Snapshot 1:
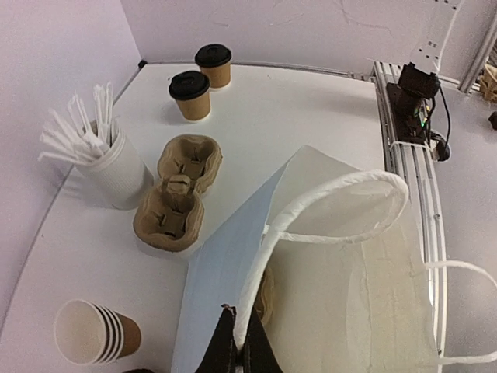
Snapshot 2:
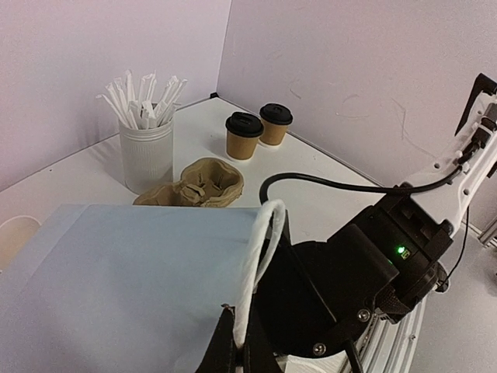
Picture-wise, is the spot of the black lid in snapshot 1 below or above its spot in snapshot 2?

above

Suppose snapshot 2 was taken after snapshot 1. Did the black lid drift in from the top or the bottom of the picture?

the top

